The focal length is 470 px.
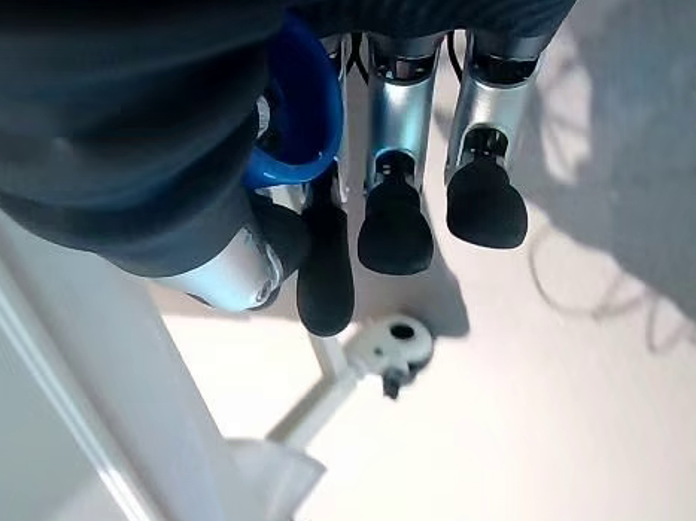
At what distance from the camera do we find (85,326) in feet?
0.658

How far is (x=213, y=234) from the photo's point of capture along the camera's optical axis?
83mm

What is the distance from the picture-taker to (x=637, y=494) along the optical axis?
26.76 inches

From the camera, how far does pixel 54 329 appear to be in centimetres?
19.1

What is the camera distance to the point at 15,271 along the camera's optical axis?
180mm

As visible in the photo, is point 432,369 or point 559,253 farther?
point 432,369

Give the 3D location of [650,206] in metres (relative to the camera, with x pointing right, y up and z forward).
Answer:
(0.331, 0.059, 0.529)

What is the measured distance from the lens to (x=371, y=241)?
0.415 ft

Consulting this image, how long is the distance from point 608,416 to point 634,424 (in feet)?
0.101

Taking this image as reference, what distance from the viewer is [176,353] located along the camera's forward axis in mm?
242

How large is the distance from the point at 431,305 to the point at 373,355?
149mm

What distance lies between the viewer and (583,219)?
56.6 centimetres

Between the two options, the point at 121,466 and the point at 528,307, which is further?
the point at 528,307

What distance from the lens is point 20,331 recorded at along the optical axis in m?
0.180

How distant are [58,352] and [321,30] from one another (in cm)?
17.1

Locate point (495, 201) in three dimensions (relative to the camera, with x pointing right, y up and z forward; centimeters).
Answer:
(3.9, 1.5, 12.5)

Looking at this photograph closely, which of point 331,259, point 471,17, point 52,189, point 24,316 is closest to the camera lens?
point 52,189

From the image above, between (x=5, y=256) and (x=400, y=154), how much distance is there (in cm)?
15.3

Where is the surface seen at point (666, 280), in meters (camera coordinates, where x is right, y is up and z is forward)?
(0.366, -0.024, 0.552)

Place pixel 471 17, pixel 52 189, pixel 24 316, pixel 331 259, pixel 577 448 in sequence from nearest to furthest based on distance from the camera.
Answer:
1. pixel 52 189
2. pixel 471 17
3. pixel 331 259
4. pixel 24 316
5. pixel 577 448

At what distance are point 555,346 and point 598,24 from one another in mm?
391

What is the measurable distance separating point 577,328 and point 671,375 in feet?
0.390

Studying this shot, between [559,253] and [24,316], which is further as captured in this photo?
[559,253]
